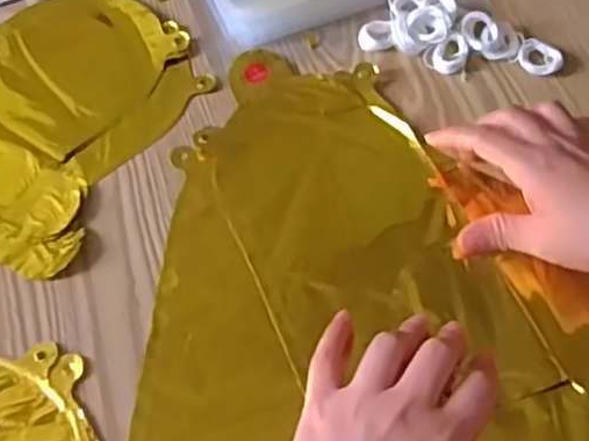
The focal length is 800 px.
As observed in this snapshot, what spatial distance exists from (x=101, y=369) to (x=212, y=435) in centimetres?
6.9

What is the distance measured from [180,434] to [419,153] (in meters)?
0.206

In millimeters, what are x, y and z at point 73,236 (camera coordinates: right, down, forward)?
(-126, 8, 474)

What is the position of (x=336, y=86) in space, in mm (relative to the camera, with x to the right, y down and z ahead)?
(27, -86, 506)

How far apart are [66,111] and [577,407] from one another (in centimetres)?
34.8

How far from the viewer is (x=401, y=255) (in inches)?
17.87

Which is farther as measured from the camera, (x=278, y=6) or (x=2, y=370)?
(x=278, y=6)

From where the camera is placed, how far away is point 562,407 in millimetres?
407

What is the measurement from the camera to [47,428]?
1.381ft

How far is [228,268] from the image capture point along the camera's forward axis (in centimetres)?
45.9

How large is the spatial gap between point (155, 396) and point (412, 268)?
0.152 metres

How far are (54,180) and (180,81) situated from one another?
3.94 inches

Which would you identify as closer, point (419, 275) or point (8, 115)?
point (419, 275)

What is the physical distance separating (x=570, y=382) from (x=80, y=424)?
247 mm

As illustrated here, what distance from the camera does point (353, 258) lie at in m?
0.456

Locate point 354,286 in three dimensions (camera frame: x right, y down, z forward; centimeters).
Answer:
(3.4, 3.5, 44.7)

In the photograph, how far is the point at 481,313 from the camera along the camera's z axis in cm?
43.5

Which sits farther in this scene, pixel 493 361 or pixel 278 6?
pixel 278 6

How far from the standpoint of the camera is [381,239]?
45.9 centimetres

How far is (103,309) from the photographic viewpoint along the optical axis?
1.488 ft

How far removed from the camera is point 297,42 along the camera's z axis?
535 mm
